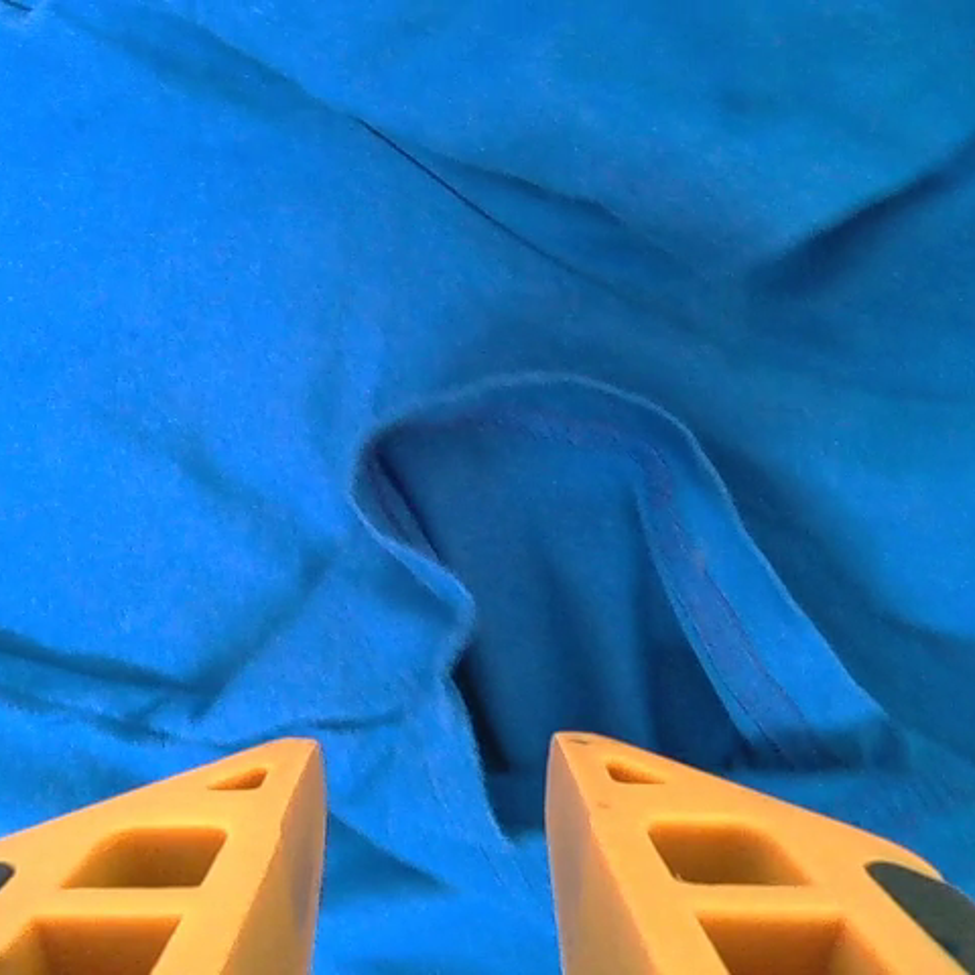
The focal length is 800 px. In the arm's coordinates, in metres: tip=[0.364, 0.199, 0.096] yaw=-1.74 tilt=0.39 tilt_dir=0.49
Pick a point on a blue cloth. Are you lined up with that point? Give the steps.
Blue cloth: pixel (425, 386)
Spot straight below the gripper: (518, 606)
Gap right in the image ~ -0.019 m
Gap up in the image ~ 0.042 m
Image right, in the arm's axes = (cos(yaw), sin(yaw)) = (cos(-1.74), sin(-1.74)) = (-0.168, -0.986)
Image up, in the arm's axes = (-sin(yaw), cos(yaw)) = (0.986, -0.168)
Move = gap right * image right + gap up * image up = -0.019 * (-0.168, -0.986) + 0.042 * (0.986, -0.168) = (0.045, 0.012) m
Goal = tip + move = (0.364, 0.199) + (0.045, 0.012) = (0.409, 0.211) m
Length of the move = sqrt(0.045**2 + 0.012**2) = 0.047 m
Lined up (within 0.02 m)? 0.047 >= 0.02, so no
